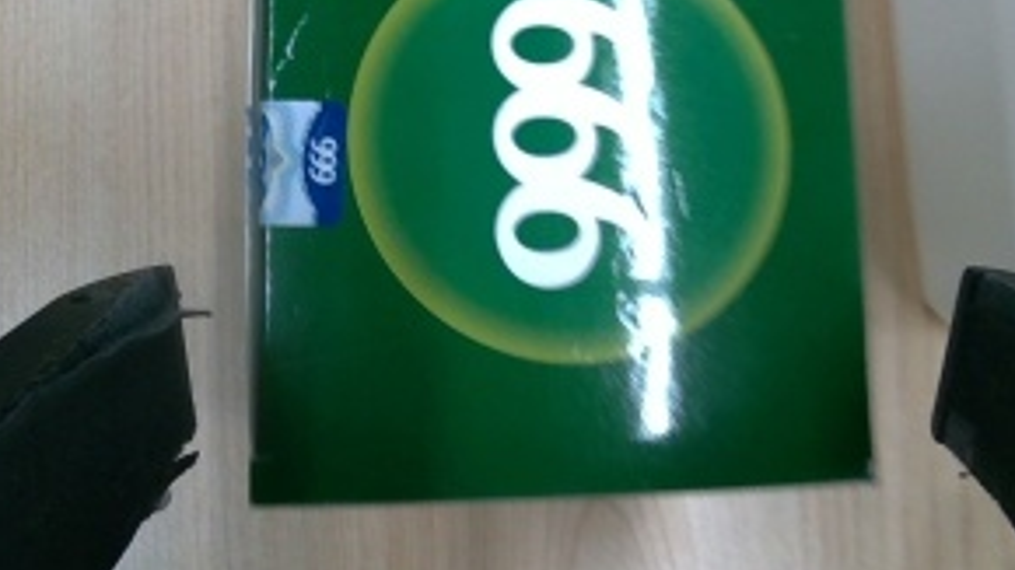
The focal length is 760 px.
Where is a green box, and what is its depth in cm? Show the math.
Position in the image: (554, 169)
Edges: (253, 166), (852, 160)
Span in the image = √((852 − 253)² + (166 − 160)²) = 599 px
Actual span ≈ 7.4 cm
Distance from the camera = focal length × actual span ÷ span in the image = 760 × 7.4 ÷ 599 = 9.4 cm
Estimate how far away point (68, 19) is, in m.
0.165
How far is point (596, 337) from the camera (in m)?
0.091
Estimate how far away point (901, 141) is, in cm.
17.7
